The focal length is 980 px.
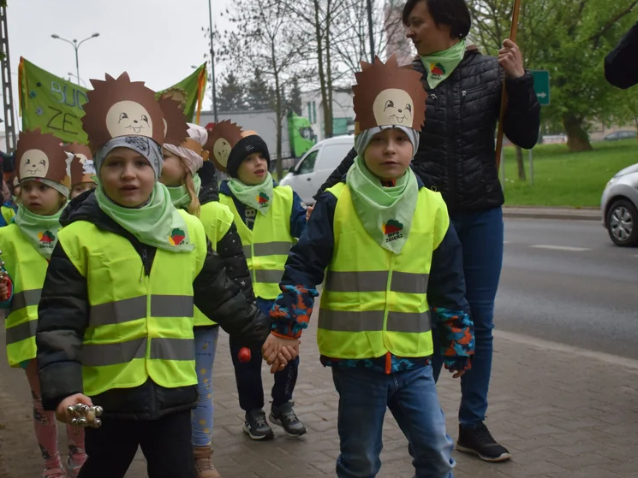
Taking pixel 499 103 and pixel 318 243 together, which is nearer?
pixel 318 243

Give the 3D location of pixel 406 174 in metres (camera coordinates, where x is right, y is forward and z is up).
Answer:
(0.34, 3.80, 0.25)

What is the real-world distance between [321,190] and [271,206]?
1.51m

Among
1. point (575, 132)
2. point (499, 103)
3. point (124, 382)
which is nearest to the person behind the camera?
point (124, 382)

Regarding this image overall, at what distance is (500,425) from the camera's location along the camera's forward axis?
532 cm

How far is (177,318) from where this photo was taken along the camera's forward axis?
3.35 m

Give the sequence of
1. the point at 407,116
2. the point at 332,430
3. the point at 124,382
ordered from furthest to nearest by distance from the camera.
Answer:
the point at 332,430
the point at 407,116
the point at 124,382

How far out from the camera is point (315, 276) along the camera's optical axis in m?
3.68

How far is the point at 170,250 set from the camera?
334 cm

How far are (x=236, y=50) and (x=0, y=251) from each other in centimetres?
3206

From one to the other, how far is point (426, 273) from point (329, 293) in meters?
0.38

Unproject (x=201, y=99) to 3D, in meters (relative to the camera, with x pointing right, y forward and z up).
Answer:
(-1.12, 9.33, 1.33)

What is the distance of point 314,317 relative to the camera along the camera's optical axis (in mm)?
10003

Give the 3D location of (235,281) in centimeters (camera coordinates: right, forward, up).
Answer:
(-34, 397, -17)

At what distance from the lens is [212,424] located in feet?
17.5

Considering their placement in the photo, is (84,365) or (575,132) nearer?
(84,365)

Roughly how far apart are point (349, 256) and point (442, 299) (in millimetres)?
401

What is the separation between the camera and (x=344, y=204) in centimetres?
375

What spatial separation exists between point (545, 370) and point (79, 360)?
4296mm

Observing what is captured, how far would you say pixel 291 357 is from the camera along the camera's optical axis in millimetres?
3546

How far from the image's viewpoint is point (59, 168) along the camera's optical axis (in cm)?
483

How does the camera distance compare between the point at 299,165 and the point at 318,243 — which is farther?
the point at 299,165

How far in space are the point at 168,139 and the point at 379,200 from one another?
0.83m
